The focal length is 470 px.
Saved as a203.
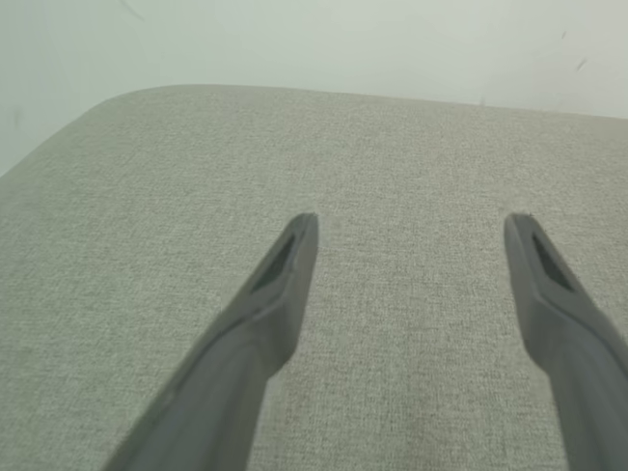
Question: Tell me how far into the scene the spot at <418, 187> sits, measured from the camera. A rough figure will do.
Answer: Somewhere near 291 millimeters.

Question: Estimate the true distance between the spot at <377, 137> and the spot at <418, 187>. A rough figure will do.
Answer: About 72 millimeters apart.

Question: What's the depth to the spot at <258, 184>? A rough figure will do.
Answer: It's 304 millimeters away.

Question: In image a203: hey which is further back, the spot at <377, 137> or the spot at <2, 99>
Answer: The spot at <2, 99> is the more distant one.

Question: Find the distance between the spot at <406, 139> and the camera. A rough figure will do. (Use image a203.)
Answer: Looks like 341 millimeters.

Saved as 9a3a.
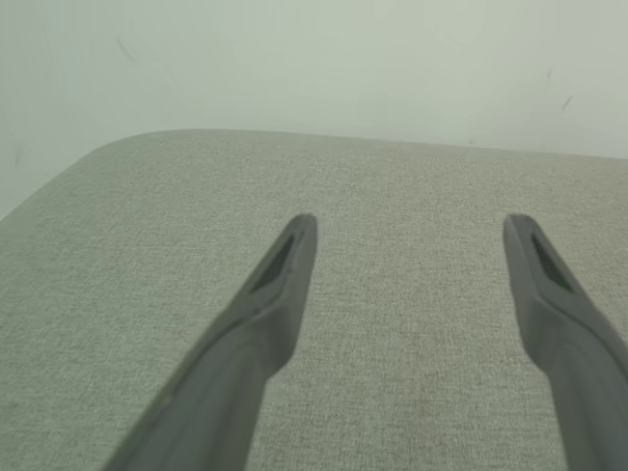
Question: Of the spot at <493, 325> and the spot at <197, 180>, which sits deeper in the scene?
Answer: The spot at <197, 180> sits farther back.

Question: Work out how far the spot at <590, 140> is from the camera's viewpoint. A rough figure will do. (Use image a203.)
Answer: Estimated at 339 millimeters.

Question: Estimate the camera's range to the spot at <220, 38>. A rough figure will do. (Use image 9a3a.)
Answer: That's 573 millimeters.

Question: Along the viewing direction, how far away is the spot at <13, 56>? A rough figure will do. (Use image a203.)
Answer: Estimated at 643 millimeters.

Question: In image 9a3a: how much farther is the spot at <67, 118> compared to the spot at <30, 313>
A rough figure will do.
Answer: Estimated 387 millimeters.

